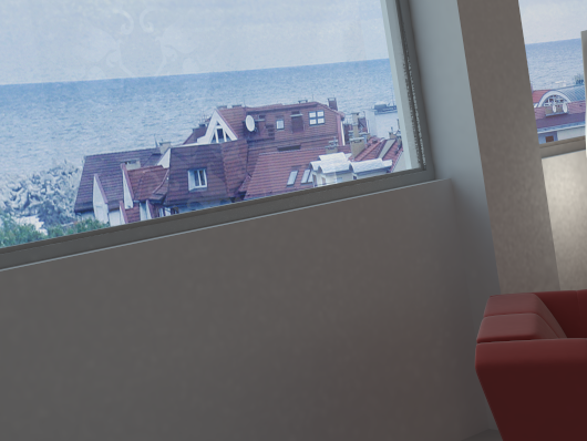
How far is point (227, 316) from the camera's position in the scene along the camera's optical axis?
385cm

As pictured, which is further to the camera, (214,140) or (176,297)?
(214,140)

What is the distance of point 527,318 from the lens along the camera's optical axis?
344 centimetres

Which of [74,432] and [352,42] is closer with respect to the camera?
[74,432]

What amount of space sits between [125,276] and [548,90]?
2.68 metres

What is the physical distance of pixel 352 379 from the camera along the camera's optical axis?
420 cm

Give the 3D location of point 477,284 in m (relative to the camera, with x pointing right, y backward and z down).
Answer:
(0.85, -4.56, 0.29)

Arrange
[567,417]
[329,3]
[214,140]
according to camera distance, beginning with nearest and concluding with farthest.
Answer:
[567,417] → [214,140] → [329,3]

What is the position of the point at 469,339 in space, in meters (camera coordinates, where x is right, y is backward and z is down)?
(0.82, -4.61, 0.56)

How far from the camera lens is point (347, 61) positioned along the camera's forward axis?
442cm

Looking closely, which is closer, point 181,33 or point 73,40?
point 73,40

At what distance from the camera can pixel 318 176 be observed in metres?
4.30

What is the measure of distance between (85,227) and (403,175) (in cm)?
158

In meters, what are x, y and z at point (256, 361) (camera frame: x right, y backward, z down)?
(-0.15, -3.92, 0.56)

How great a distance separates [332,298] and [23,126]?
4.80 feet

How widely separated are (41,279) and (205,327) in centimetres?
69

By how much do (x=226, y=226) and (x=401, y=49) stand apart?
4.41 ft

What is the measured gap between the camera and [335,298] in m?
4.16

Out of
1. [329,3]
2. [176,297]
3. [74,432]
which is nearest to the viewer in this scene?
[74,432]

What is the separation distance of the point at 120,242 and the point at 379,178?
133 centimetres

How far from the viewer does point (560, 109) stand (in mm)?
5250

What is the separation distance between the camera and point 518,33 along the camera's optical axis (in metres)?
4.60

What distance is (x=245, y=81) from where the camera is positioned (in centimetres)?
410
